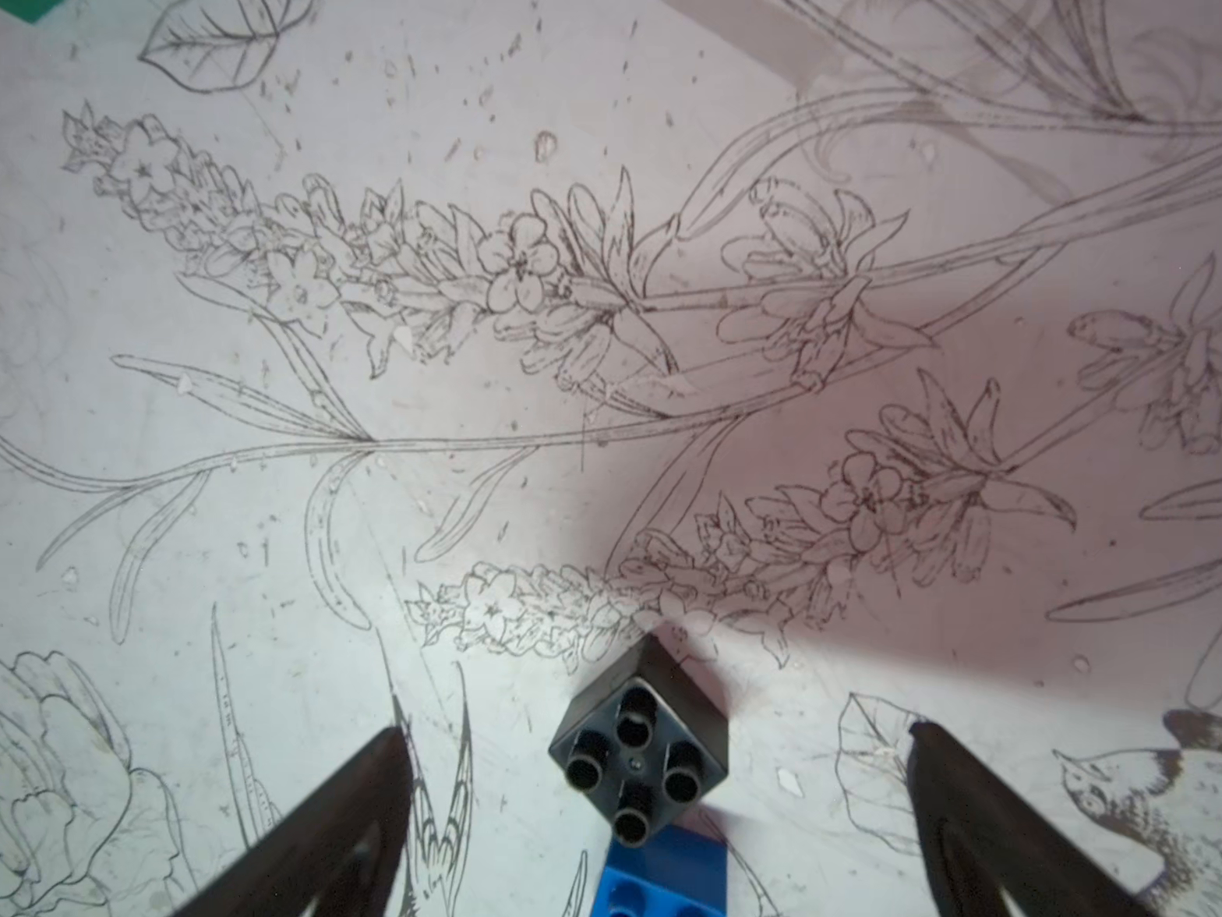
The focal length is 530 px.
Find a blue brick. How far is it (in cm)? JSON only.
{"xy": [664, 891], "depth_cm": 12.9}
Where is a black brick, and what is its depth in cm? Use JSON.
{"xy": [639, 762], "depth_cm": 12.4}
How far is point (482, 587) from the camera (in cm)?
14.6
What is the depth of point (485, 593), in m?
0.146
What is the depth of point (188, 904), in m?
0.061
